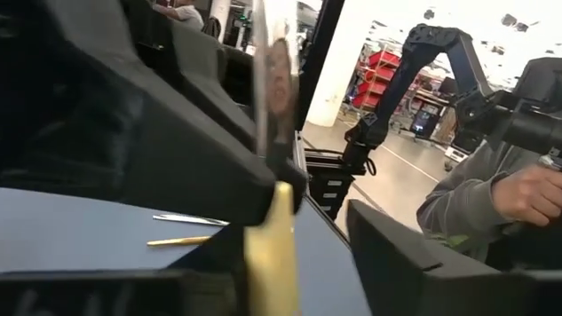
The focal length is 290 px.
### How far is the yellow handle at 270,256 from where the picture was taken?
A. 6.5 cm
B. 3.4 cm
A

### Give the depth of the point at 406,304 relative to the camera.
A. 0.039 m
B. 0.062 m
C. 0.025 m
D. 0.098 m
B

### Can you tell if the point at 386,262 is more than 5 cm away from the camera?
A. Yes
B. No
A

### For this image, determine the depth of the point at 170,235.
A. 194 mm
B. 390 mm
B

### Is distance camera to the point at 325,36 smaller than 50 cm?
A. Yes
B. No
B

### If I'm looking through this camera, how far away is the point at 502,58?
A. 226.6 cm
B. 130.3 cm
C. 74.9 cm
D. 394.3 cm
D

